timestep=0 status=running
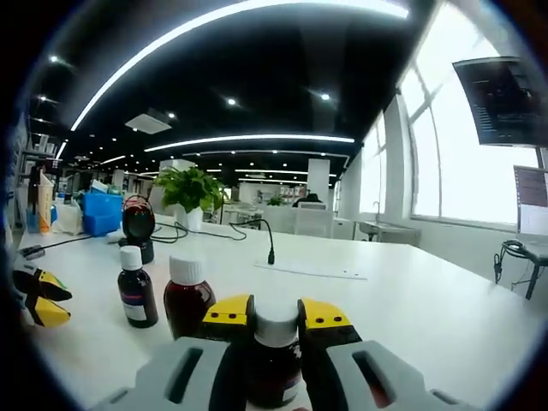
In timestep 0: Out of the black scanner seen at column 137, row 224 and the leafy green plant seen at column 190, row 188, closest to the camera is the black scanner.
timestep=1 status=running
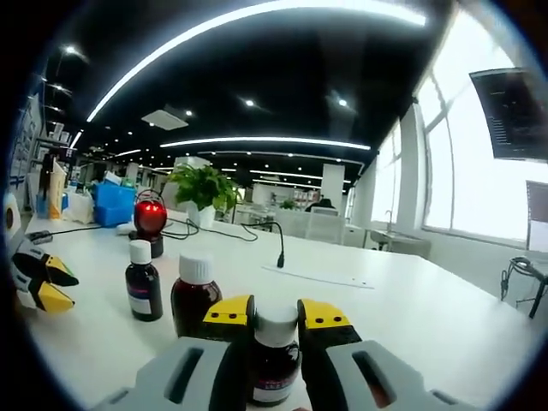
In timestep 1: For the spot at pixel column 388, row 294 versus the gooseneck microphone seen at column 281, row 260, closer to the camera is the spot at pixel column 388, row 294.
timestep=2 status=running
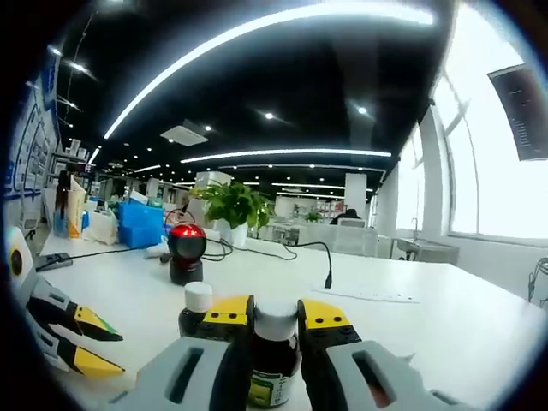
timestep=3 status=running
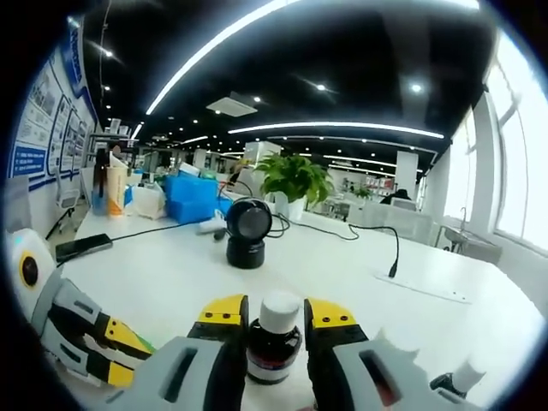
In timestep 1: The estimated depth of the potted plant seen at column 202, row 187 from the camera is 0.77 metres.
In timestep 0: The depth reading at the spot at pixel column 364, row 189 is 3.64 metres.
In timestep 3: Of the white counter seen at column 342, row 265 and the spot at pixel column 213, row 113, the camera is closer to the white counter seen at column 342, row 265.
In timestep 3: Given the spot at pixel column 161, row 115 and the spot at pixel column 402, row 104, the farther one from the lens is the spot at pixel column 161, row 115.
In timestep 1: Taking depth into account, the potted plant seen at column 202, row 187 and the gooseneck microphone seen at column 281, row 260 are 0.53 metres apart.
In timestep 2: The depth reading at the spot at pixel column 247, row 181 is 5.43 metres.
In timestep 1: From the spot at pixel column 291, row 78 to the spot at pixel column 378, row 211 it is 2.98 metres.
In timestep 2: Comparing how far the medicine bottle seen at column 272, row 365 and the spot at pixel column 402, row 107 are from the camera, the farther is the spot at pixel column 402, row 107.
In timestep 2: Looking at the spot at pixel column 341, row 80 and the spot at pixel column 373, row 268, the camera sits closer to the spot at pixel column 373, row 268.
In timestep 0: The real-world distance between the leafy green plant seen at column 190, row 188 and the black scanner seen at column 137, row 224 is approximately 0.47 metres.
